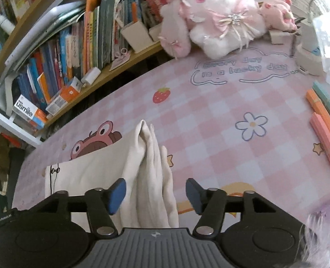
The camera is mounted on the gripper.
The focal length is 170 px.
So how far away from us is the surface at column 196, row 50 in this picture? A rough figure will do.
I'd say 35 cm.
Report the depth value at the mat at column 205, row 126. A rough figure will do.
Depth: 23 cm.
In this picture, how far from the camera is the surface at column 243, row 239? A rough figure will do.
That's 5 cm.
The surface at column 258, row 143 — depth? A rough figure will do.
Around 18 cm.
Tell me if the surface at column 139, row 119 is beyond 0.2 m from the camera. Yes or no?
yes
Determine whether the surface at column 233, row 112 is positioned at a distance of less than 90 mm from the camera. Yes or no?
no
